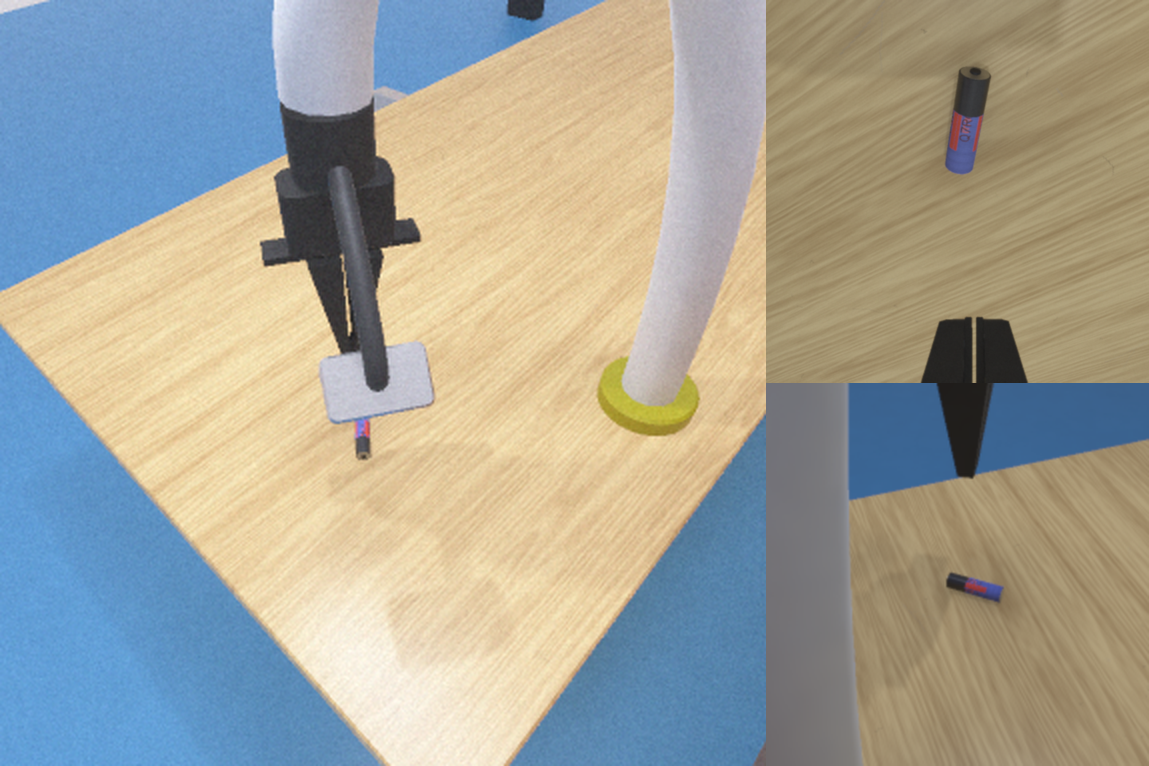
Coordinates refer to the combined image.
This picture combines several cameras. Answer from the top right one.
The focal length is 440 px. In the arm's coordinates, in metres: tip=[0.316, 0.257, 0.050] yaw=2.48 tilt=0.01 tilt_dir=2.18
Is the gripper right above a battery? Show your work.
Battery: pixel (967, 119)
Going straight down, the gripper lands at: (969, 113)
Offset right in the picture ~ -0.001 m
Offset up in the picture ~ -0.003 m
Picture right, in the arm's axes = (cos(yaw), sin(yaw)) = (cos(2.48), sin(2.48)) = (-0.789, 0.614)
Picture up, in the arm's axes = (-sin(yaw), cos(yaw)) = (-0.614, -0.789)
Move = offset right * picture right + offset up * picture up = -0.001 * (-0.789, 0.614) + (-0.003) * (-0.614, -0.789) = (0.003, 0.002) m
Target = tip + move = (0.316, 0.257) + (0.003, 0.002) = (0.319, 0.259) m
Length of the move = sqrt(0.003**2 + 0.002**2) = 0.004 m
Lined up (within 0.02 m)? 0.004 < 0.02, so yes
